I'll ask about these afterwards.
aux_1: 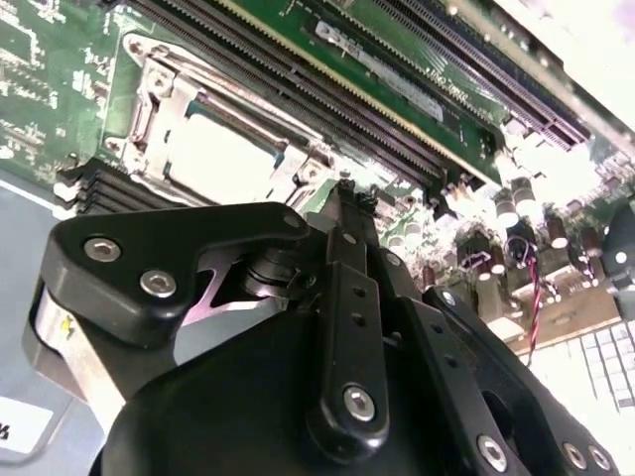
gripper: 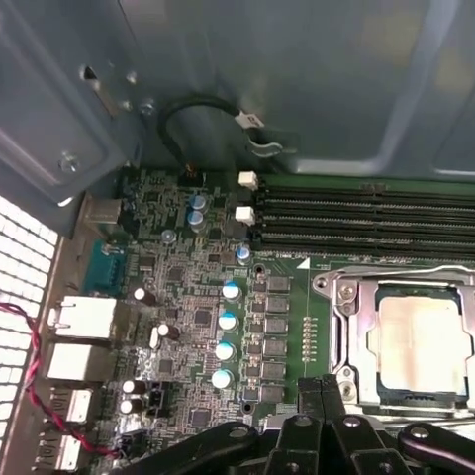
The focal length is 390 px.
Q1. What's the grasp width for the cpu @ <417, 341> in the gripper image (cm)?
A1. 4.8 centimeters.

